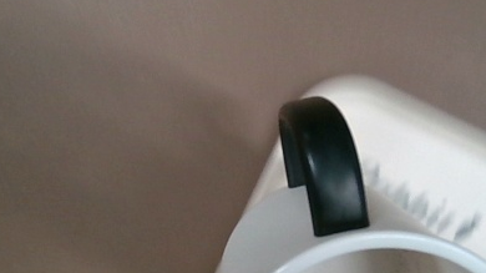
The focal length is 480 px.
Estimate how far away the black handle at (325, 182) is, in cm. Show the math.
Physical span ≈ 4.0 cm
Opposite edges: (308, 99), (335, 232)
Span in the image = √((335 − 308)² + (232 − 99)²) = 136 px
Depth = focal length × physical span ÷ span in the image = 480 × 4.0 ÷ 136 = 14.1 cm
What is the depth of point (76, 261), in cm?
27.2
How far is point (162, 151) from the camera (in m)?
0.261
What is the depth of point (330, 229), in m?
0.130
